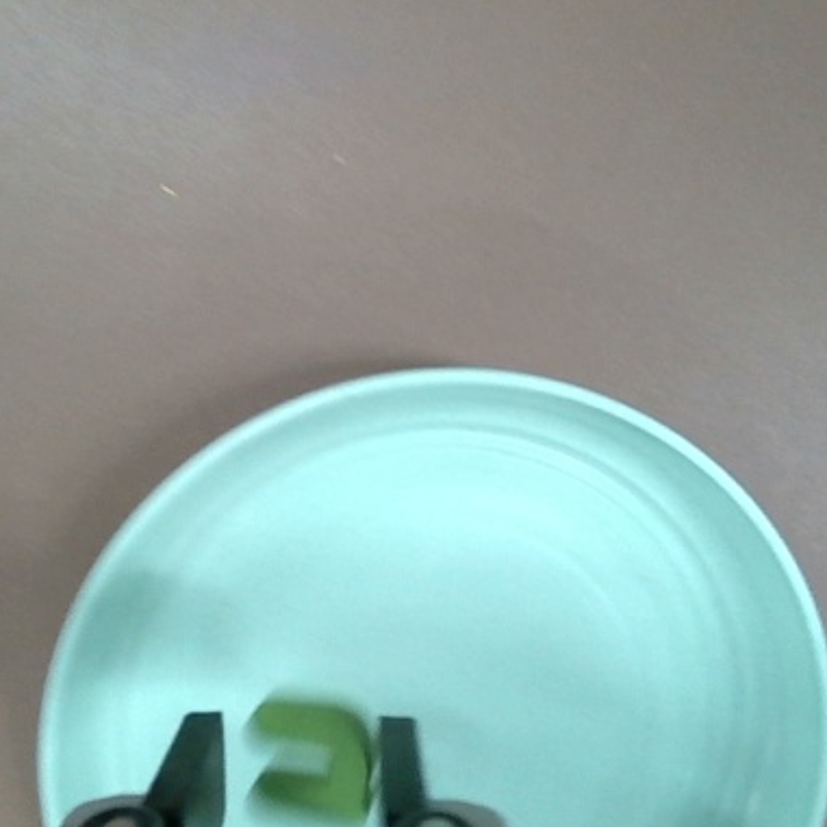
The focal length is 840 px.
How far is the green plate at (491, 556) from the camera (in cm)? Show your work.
True span ~ 19.2 cm
Edges: (44, 708), (821, 632)
Span in pixels = sqrt((821 - 44)**2 + (708 - 632)**2) = 781 px
Distance from the camera = focal length * true span / span in pixels = 840 * 19.2 / 781 = 20.7 cm
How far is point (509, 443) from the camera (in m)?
0.213
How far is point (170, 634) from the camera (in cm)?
21.5
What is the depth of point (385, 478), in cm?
21.4
